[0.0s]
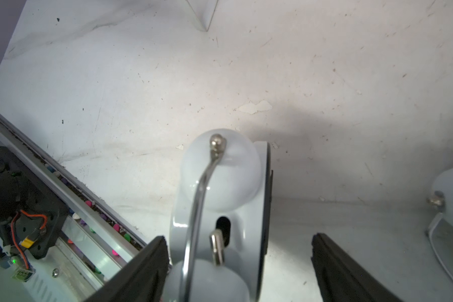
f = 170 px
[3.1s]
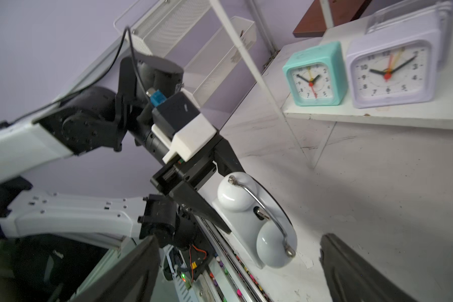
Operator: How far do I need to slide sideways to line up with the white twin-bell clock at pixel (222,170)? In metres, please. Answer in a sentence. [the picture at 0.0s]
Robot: Taken left-right from the claw, the white twin-bell clock at pixel (222,170) is located 0.007 metres left.
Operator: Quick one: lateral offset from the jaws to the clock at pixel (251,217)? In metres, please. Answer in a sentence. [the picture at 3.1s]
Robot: The left/right gap between the gripper fingers and the clock at pixel (251,217) measures 0.010 metres right.
